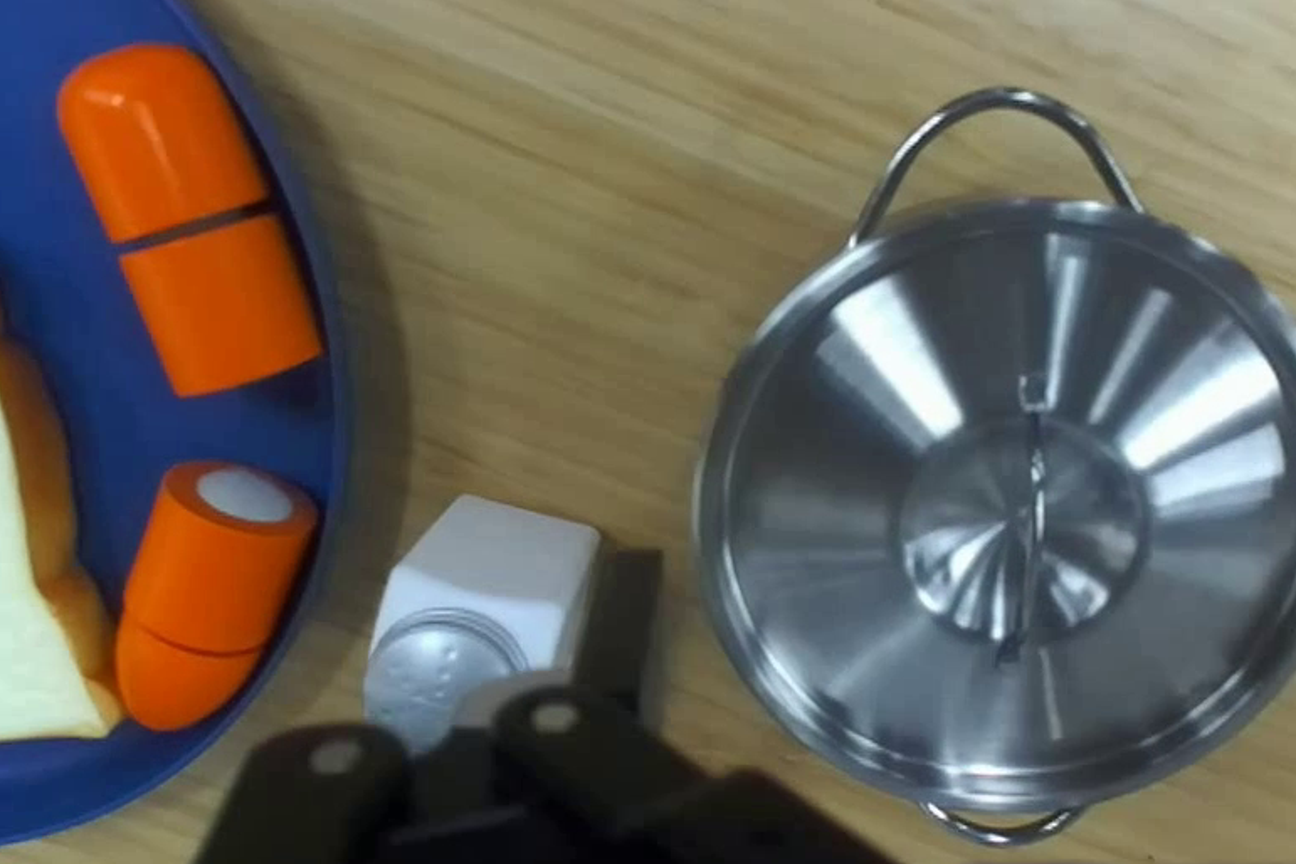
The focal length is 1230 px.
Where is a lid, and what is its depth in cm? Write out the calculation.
Location: (1027, 473)
Endpoints: (816, 747), (1230, 258)
Size in pixels = sqrt((1230 - 816)^2 + (747 - 258)^2) = 641 px
Actual size ≈ 12.2 cm
Distance from the camera = focal length * actual size / size in pixels = 1230 * 12.2 / 641 = 23.4 cm
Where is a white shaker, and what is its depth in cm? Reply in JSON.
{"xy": [489, 582], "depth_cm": 24.3}
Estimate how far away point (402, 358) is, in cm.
27.8
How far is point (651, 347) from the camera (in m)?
0.276
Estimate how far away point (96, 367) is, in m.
0.279
